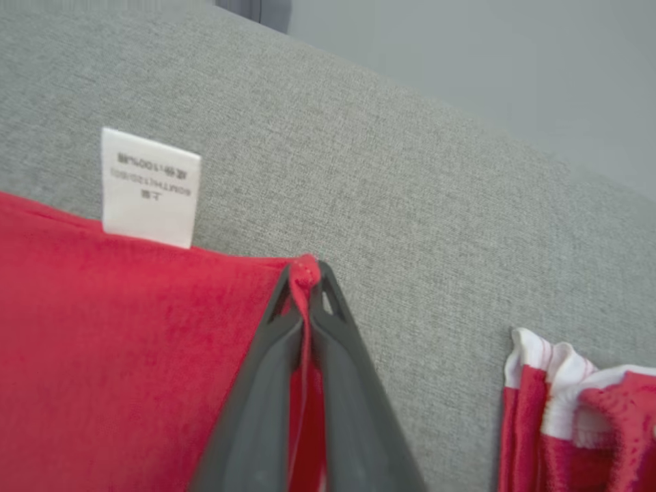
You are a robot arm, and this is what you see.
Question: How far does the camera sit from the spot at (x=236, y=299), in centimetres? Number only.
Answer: 11.7

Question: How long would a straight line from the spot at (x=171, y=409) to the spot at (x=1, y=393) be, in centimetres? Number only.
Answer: 5.0

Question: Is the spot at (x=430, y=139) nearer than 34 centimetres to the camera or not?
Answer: yes

